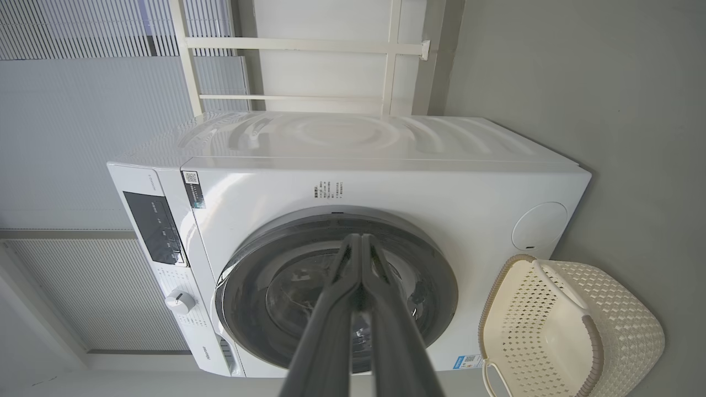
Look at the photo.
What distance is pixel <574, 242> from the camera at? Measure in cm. 45.4 cm.
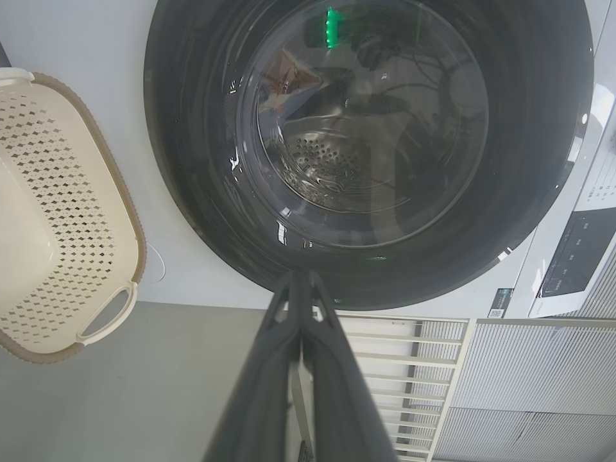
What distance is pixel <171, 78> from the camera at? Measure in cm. 30.7 cm.
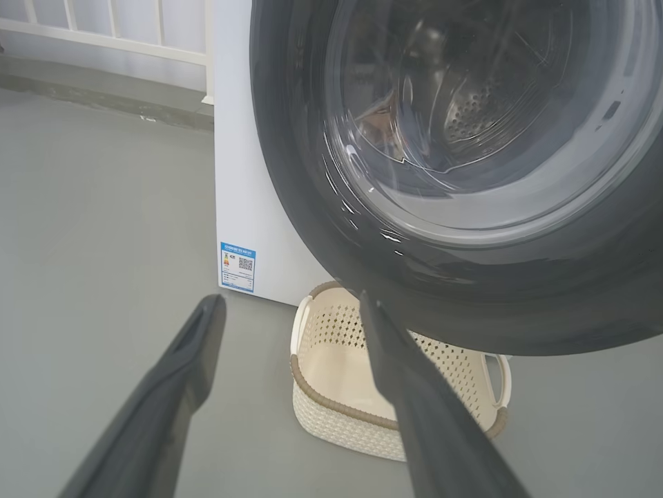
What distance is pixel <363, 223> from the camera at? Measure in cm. 42.1 cm.
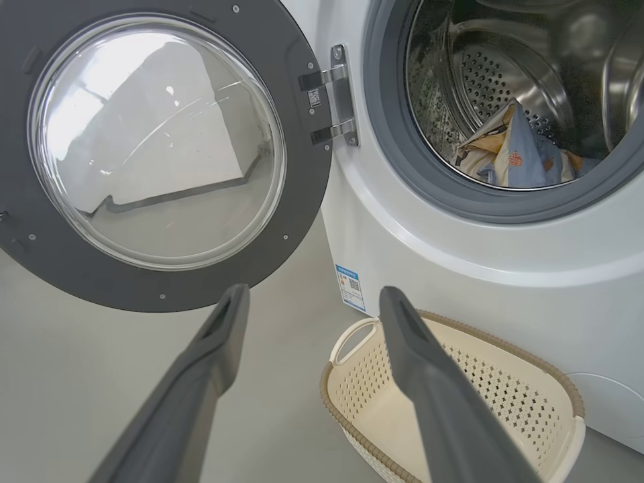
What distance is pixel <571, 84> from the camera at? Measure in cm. 52.4 cm.
